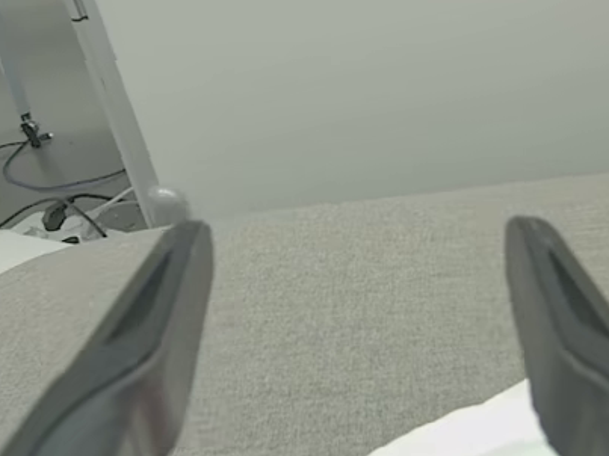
From where the picture was taken, the spot at (68, 335) is about fourteen inches away.
Depth comparison of the spot at (370, 243) and the spot at (162, 378): the farther is the spot at (370, 243).
In camera coordinates, the spot at (352, 281) has a depth of fourteen inches.
The estimated distance from the spot at (455, 195) to the spot at (68, 335) is nine inches.
The estimated distance from the spot at (162, 378) to the spot at (370, 243) is eleven inches.
In this image, the depth of the spot at (455, 195) is roughly sixteen inches.
From the viewpoint of this photo, the spot at (599, 393) is three inches away.
The distance separating the spot at (352, 281) and the spot at (150, 76) is roughly fourteen inches.
